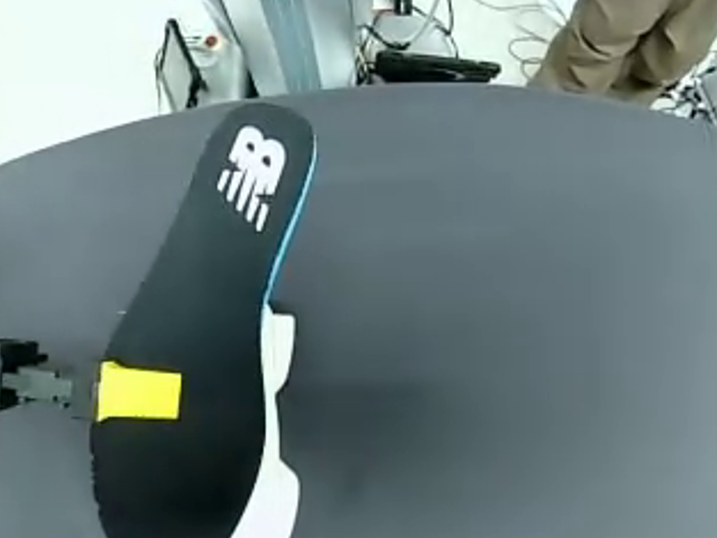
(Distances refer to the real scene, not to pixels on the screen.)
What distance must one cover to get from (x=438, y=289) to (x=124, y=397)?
0.378m

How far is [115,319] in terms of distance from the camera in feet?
1.666

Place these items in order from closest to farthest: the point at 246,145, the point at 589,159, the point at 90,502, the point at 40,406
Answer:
the point at 246,145, the point at 90,502, the point at 40,406, the point at 589,159

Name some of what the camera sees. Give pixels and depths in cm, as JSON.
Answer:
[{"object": "insole", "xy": [198, 362], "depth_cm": 21.6}]

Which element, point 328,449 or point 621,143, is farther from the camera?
point 621,143

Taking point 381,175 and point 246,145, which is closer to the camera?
point 246,145

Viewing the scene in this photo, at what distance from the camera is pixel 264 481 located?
0.385m

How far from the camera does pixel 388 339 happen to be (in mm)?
498

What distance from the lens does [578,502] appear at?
44.3cm

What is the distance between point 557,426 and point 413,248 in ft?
0.807

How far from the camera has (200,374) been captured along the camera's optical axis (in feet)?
0.706

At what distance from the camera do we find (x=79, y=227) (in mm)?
550

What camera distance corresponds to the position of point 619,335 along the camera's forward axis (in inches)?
19.78

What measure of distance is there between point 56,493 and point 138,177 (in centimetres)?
41.1

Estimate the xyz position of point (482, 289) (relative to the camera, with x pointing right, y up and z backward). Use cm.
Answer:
(13.5, -1.8, -51.7)

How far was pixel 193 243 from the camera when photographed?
228mm

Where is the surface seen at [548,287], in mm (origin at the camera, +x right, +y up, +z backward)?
(215, -11, -519)

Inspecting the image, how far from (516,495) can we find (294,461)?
0.781 feet
